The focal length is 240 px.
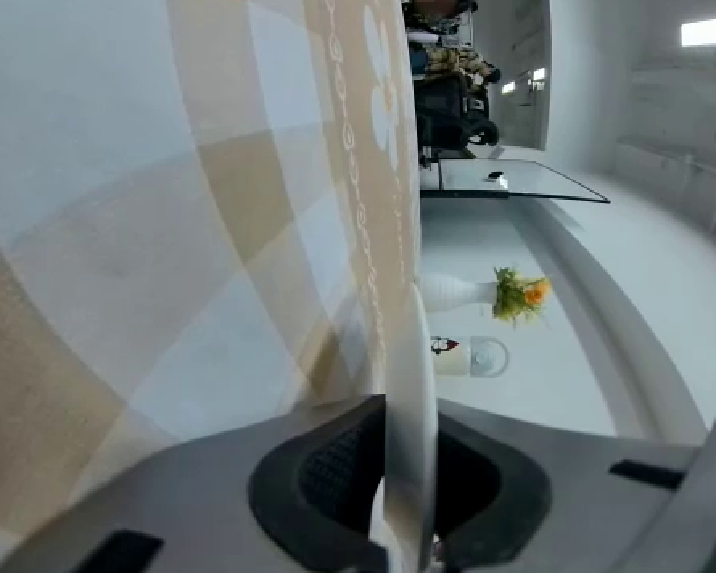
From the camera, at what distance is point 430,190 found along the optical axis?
1.065 meters

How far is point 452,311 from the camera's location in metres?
0.875

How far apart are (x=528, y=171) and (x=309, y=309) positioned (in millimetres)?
1880

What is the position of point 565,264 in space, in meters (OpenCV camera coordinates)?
(1.000, -0.094, 0.929)

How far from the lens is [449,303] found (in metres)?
0.559

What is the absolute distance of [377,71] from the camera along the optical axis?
0.181 metres

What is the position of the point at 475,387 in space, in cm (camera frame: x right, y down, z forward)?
(32.7, 29.2, 61.9)

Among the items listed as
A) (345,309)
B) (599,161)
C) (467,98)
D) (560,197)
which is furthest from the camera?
(599,161)

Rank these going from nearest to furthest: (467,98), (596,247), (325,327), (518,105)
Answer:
1. (325,327)
2. (596,247)
3. (467,98)
4. (518,105)

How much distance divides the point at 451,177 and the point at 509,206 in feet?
2.389

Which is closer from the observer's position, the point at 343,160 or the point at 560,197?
the point at 343,160

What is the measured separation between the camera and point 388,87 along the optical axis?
231mm

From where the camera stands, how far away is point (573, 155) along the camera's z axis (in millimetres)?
1901

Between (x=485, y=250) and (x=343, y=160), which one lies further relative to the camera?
(x=485, y=250)

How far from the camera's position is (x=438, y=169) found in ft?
4.812

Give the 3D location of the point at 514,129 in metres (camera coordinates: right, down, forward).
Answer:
(2.934, -3.014, 3.537)

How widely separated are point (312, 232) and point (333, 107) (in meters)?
0.070

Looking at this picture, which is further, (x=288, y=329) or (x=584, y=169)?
(x=584, y=169)

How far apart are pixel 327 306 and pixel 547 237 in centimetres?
149.5

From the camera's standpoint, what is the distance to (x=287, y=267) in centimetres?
8.2

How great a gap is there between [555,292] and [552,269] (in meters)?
0.184

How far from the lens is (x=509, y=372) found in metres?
0.627

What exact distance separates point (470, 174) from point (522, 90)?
13.213 feet
